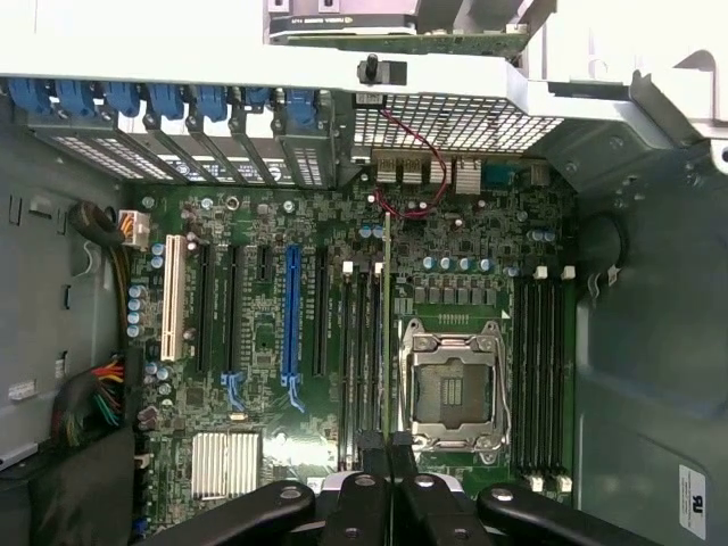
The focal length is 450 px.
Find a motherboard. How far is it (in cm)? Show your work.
Position in the image: (302, 319)
Opposite edges: (146, 358), (572, 332)
Apparent size = sqrt((572 - 146)^2 + (358 - 332)^2) = 427 px
True size: about 30.7 cm
Distance from the camera = focal length * true size / apparent size = 450 * 30.7 / 427 = 32.4 cm
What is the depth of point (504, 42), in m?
0.273
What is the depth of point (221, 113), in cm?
20.6
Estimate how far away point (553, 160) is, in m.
0.278
